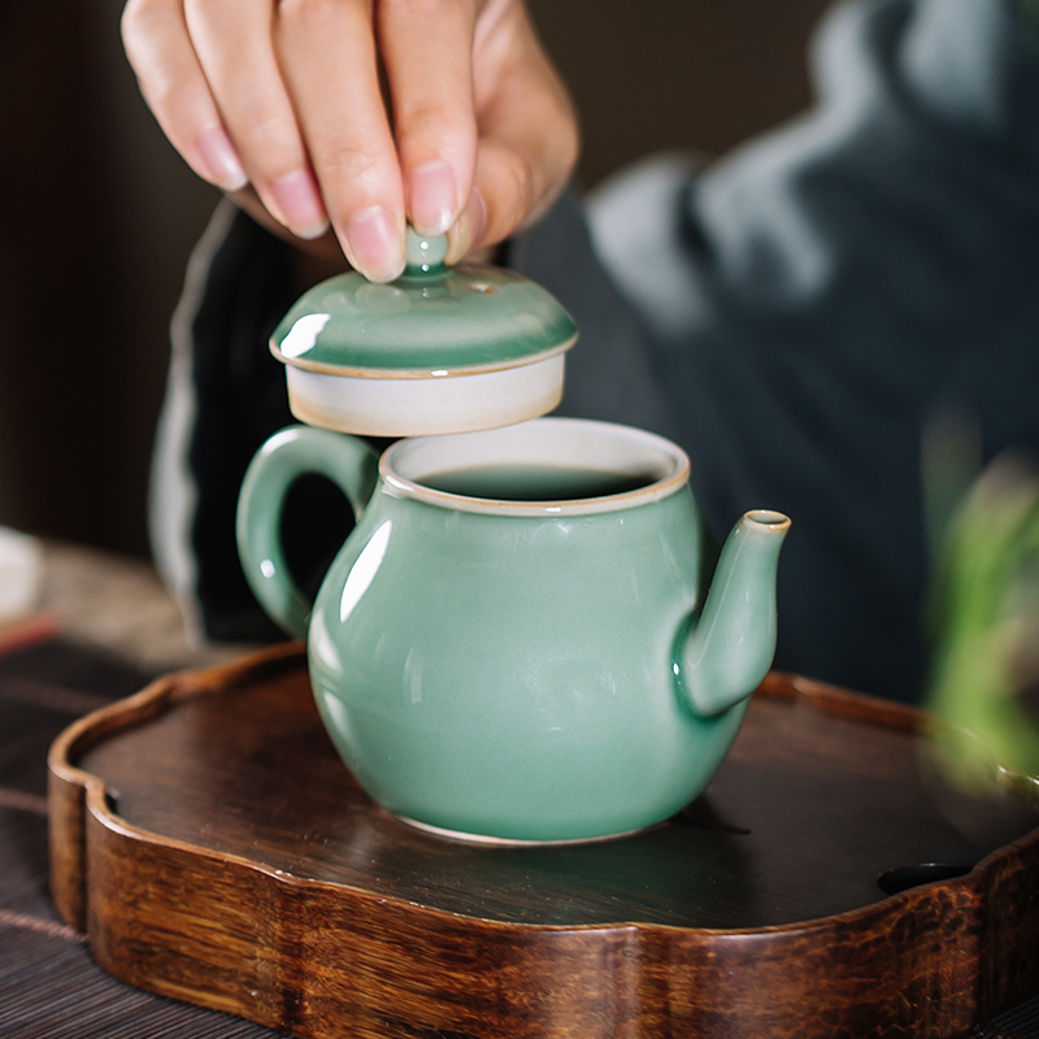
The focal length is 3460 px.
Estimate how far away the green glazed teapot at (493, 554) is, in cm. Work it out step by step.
Edge pixels: (279, 328), (726, 756)
Physical size ~ 12.7 cm
Size in pixels = sqrt((726 - 279)**2 + (756 - 328)**2) = 619 px
Depth = focal length * physical size / size in pixels = 3460 * 12.7 / 619 = 71.0 cm
